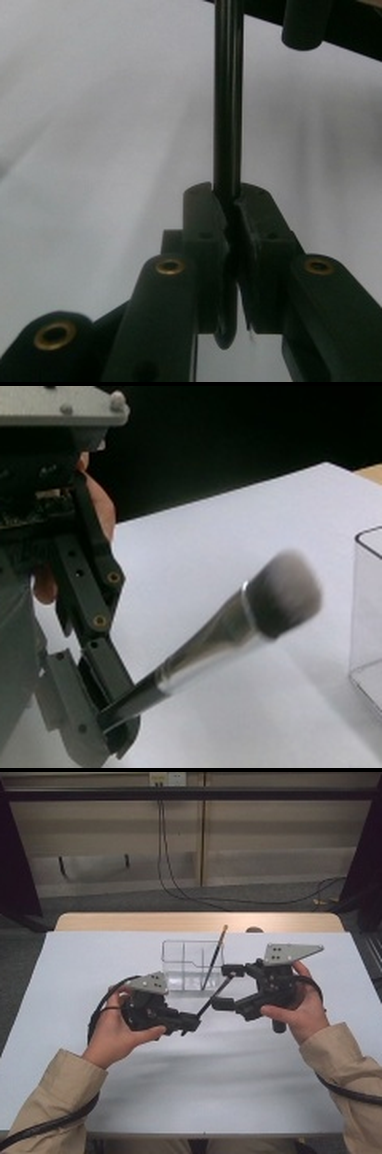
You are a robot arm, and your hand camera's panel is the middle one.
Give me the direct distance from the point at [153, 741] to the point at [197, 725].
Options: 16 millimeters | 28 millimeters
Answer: 28 millimeters
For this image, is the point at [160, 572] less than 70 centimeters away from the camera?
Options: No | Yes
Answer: Yes
